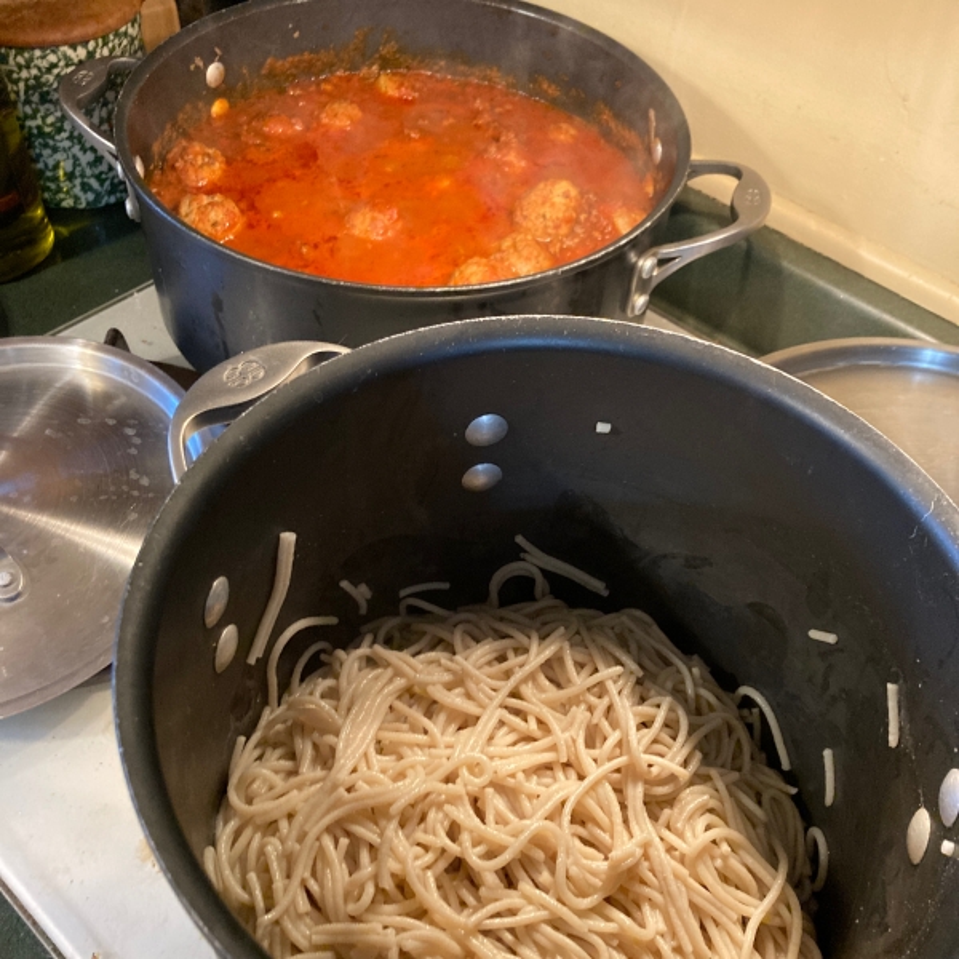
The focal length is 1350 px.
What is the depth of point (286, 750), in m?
0.61
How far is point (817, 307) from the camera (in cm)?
81.8
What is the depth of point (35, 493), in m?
0.72
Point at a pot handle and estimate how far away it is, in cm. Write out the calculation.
Pixel: (237, 390)
Opposite edges: (168, 438), (334, 344)
Size in pixels = sqrt((334 - 168)**2 + (438 - 344)**2) = 191 px
Real size ~ 8.0 cm
Distance = focal length * real size / size in pixels = 1350 * 8.0 / 191 = 56.5 cm
